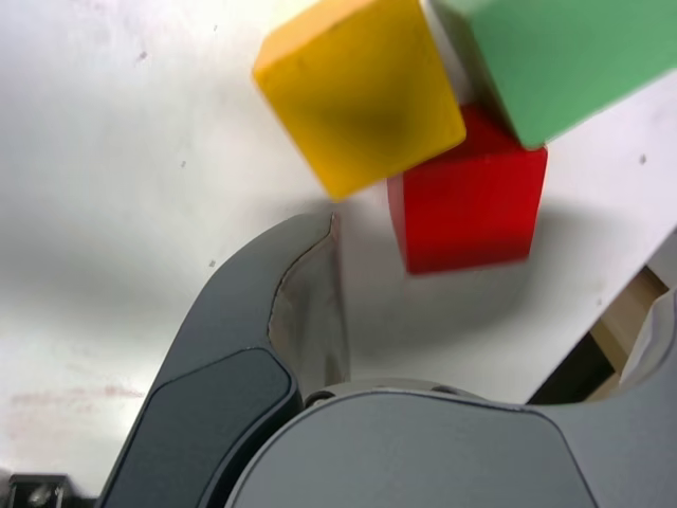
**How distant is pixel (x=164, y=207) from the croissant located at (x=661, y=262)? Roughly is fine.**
no croissant in view

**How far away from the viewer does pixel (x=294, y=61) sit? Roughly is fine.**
approximately 4 inches

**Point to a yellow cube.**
(x=360, y=89)

